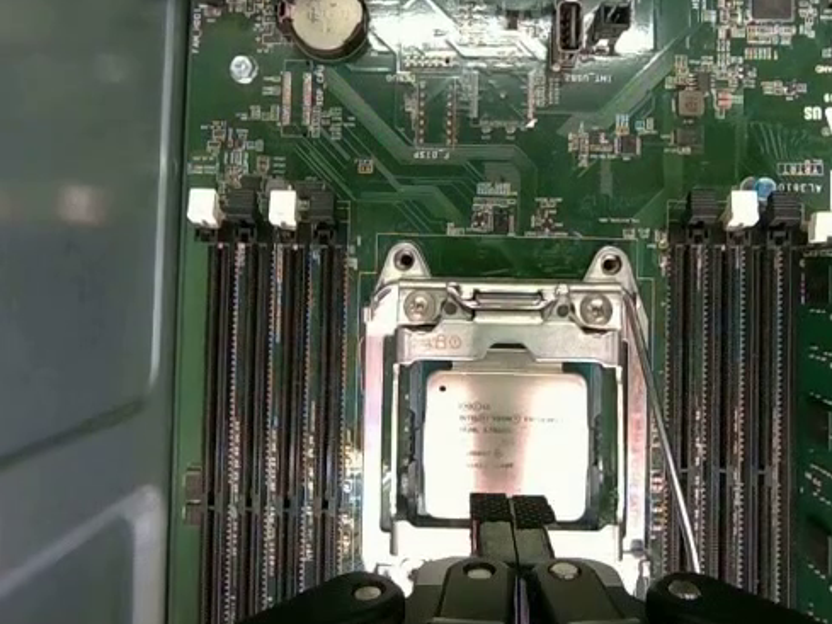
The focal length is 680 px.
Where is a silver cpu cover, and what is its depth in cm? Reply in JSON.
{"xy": [521, 359], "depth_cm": 17.6}
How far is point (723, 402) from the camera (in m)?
0.178
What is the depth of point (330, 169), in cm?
18.6
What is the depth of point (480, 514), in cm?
13.7
